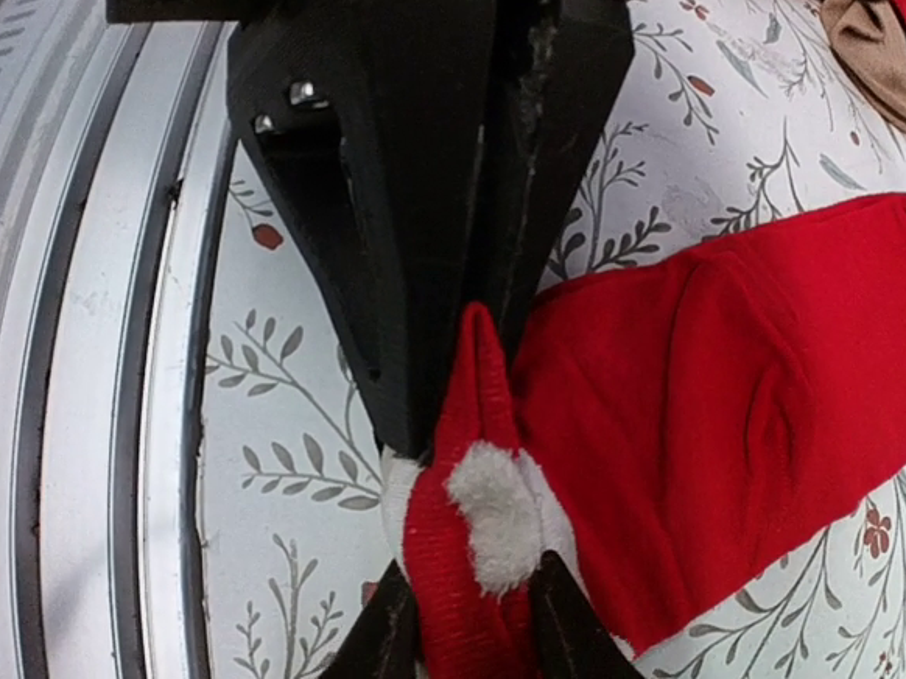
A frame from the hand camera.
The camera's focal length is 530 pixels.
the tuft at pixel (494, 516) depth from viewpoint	0.075 m.
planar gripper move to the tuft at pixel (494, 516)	0.002 m right; 0.026 m up.
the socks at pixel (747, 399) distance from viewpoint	0.116 m.
